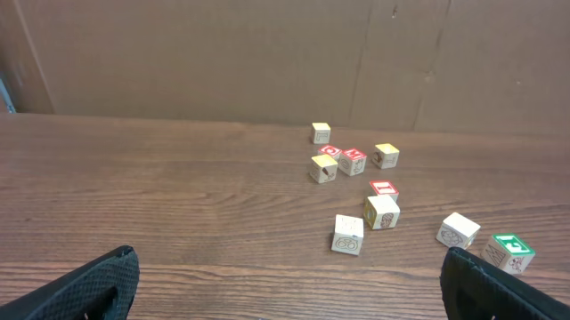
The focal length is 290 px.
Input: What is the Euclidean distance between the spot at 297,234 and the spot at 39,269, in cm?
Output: I'd say 26 cm.
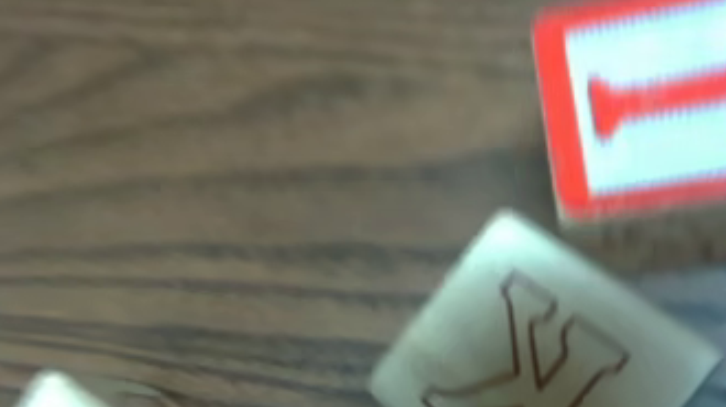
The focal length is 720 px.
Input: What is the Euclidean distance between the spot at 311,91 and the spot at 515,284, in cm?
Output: I'd say 7 cm.
